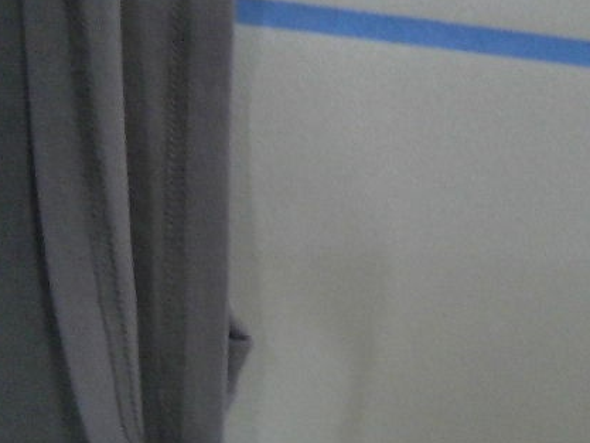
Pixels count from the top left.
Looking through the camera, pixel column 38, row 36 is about 22 centimetres away.
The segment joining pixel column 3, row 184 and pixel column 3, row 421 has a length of 8 centimetres.
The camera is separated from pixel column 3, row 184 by 22 centimetres.
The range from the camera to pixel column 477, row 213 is 24 centimetres.
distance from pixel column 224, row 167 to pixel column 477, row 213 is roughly 9 centimetres
